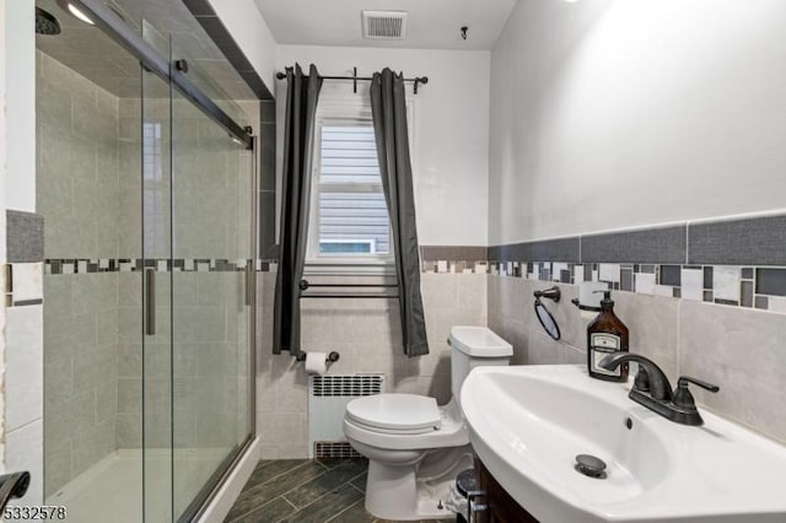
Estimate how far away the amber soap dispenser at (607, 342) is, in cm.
98.3
